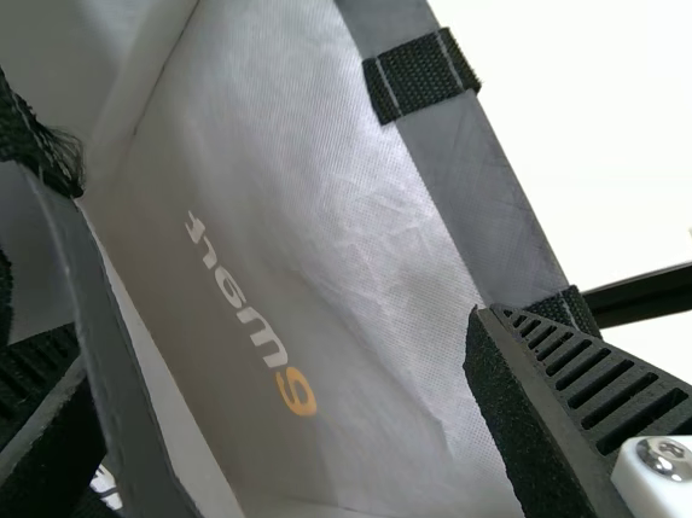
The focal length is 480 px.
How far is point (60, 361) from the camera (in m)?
0.089
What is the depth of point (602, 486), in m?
0.063
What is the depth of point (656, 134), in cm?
40.6
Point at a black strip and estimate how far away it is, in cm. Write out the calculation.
Location: (423, 73)
Opposite edges: (370, 93), (464, 58)
Apparent size = sqrt((464 - 370)**2 + (93 - 58)**2) = 100 px
True size ~ 3.5 cm
Depth = focal length * true size / apparent size = 480 * 3.5 / 100 = 16.8 cm
